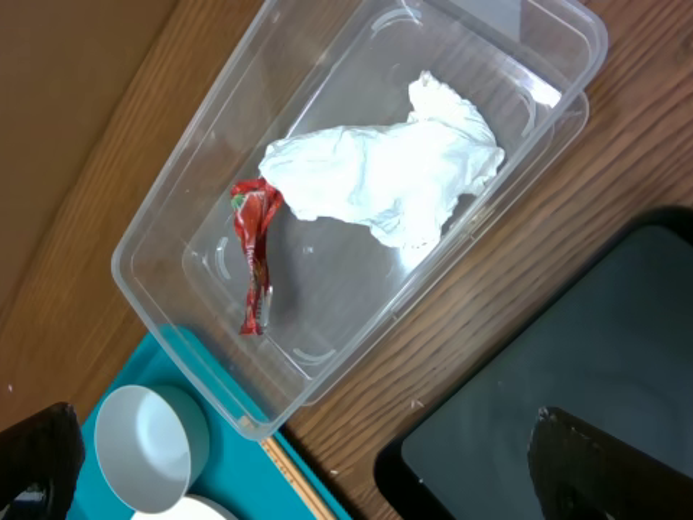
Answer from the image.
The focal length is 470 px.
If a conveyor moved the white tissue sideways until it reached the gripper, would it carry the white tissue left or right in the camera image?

left

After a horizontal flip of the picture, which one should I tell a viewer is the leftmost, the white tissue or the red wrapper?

the white tissue

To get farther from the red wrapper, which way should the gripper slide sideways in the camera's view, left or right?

right

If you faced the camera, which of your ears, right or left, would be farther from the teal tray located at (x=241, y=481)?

left

